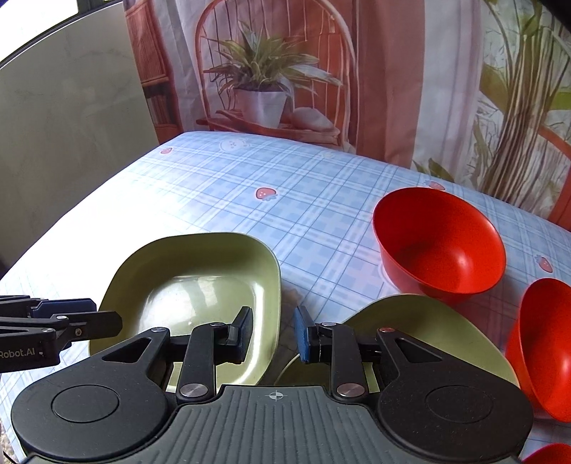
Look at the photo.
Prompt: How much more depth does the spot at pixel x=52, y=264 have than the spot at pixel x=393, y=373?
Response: 20.9 cm

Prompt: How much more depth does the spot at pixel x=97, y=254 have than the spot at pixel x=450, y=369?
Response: 21.5 cm

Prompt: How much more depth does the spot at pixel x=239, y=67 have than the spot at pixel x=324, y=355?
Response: 38.6 cm

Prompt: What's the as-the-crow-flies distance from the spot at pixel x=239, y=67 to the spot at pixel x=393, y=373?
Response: 60.1 cm

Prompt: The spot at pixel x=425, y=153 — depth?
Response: 38.8 cm

